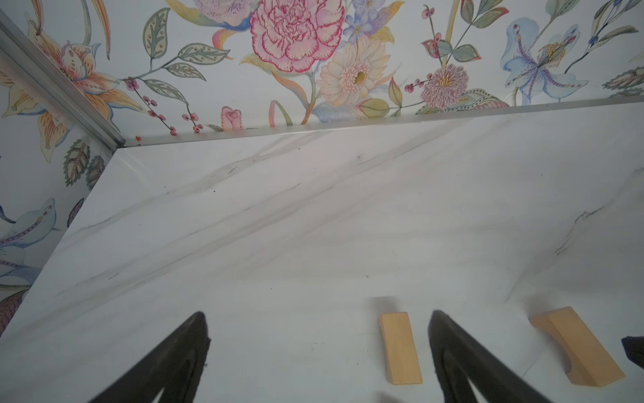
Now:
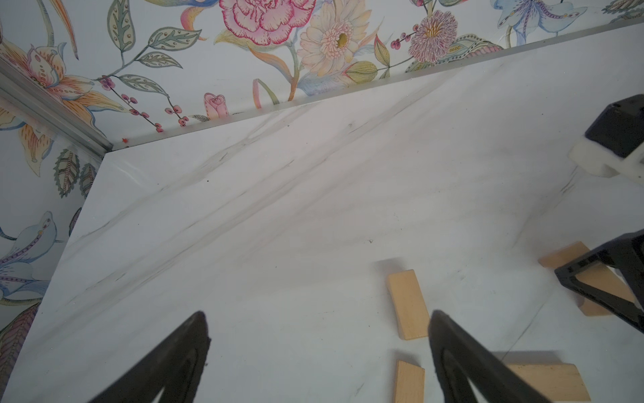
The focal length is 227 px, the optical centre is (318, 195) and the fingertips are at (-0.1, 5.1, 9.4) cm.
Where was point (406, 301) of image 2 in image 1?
[397, 344]
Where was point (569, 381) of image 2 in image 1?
out of view
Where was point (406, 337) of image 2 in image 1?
[393, 381]
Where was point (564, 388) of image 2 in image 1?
out of view
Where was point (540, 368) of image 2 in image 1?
out of view
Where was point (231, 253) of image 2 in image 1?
[228, 267]
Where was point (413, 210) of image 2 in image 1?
[412, 250]
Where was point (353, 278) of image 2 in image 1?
[347, 312]
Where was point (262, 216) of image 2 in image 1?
[263, 234]
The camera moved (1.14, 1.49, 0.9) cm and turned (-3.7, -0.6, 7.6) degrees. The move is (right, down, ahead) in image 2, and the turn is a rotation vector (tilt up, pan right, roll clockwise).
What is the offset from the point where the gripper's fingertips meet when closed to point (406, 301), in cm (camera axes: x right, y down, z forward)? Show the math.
Same point in image 1: (397, 344)
Lens distortion: small, but non-square pixels can throw off triangulation
Depth ≈ 23.6 cm
Right of the camera ≈ 9.2 cm
Down from the camera ≈ 10.3 cm
From the fingertips = (right, down, depth) - fingertips = (9.2, 10.3, 23.6) - (-0.1, 5.1, 9.4) = (9.3, 5.2, 14.2) cm
Between the fingers? no
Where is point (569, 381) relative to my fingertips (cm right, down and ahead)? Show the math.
Same point in image 1: out of view, so can't triangulate
Depth ≈ 20.0 cm
Right of the camera ≈ 22.1 cm
Down from the camera ≈ 15.3 cm
From the fingertips = (right, down, depth) - fingertips = (22.1, 15.3, 20.0) - (-0.1, 5.1, 9.4) = (22.2, 10.2, 10.6) cm
Between the fingers? no
